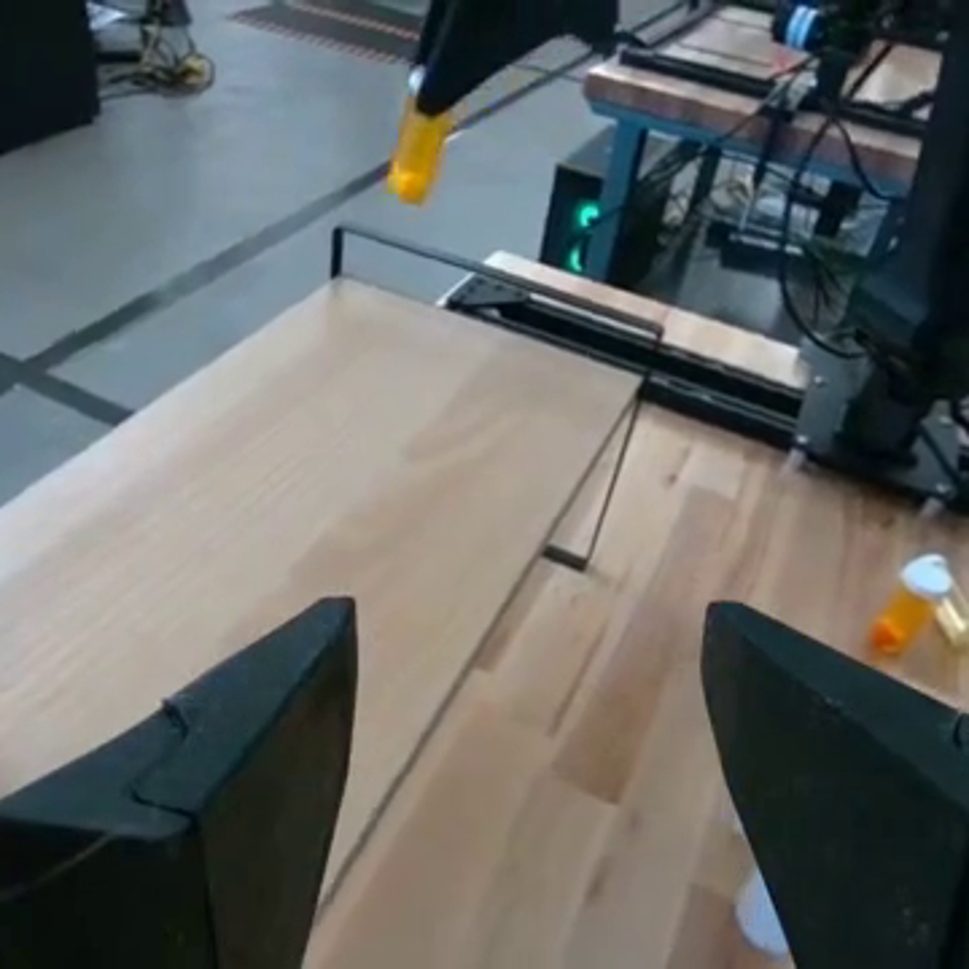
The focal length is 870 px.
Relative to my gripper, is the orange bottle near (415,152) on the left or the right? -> The answer is left.
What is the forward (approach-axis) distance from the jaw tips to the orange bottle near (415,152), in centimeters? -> Approximately 35.0 cm.
